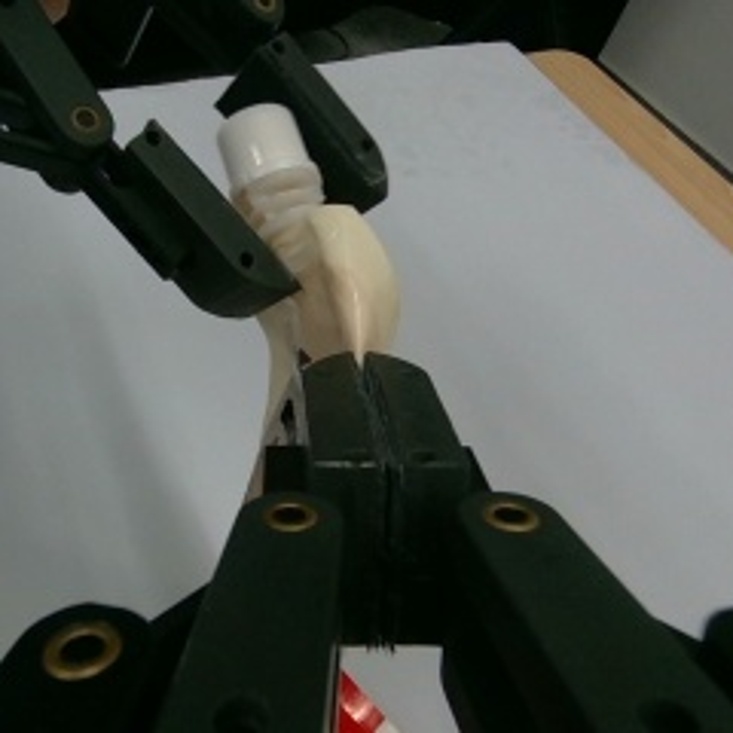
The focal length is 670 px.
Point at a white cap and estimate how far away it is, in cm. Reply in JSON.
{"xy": [261, 138], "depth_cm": 12.2}
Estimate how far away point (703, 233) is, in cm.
41.2
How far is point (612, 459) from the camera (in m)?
0.307
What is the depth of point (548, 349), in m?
0.343
